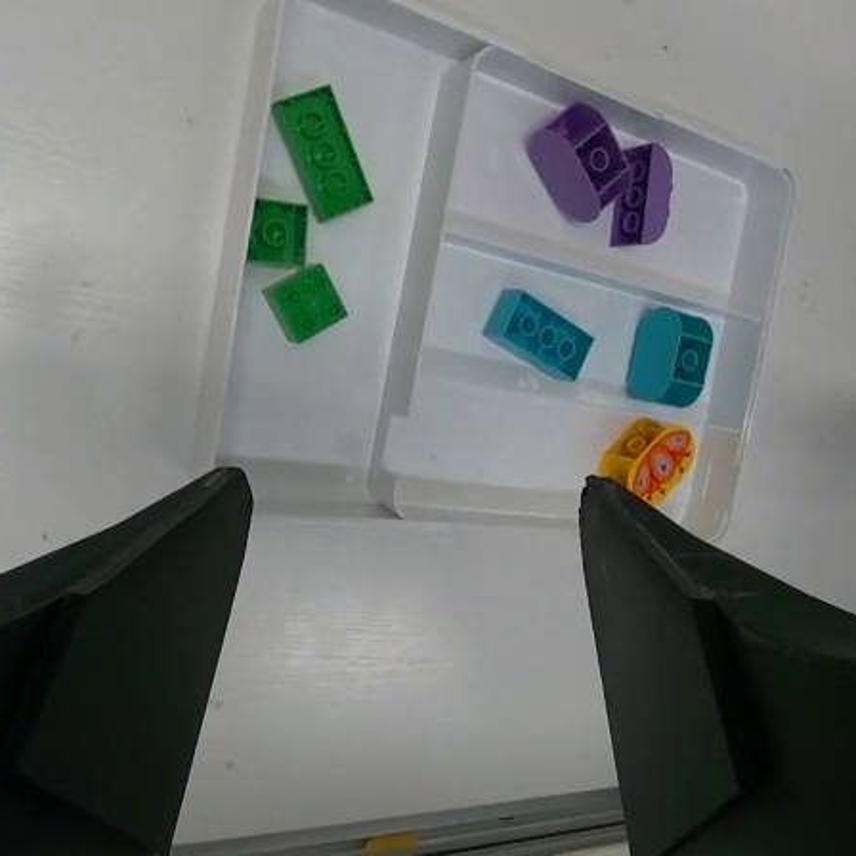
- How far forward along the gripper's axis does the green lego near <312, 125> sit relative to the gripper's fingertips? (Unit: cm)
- 28 cm more.
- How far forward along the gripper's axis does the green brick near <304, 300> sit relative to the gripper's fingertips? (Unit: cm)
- 21 cm more.
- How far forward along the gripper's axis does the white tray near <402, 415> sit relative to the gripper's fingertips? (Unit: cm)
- 19 cm more.
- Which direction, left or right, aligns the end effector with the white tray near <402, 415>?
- I'm going with left.
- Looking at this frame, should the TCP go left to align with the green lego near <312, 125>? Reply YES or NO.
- YES
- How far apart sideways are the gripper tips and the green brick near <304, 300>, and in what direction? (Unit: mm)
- About 65 mm left, I think.
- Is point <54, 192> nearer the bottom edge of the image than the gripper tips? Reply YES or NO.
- NO.
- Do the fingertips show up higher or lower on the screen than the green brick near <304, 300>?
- The fingertips are lower in the picture.
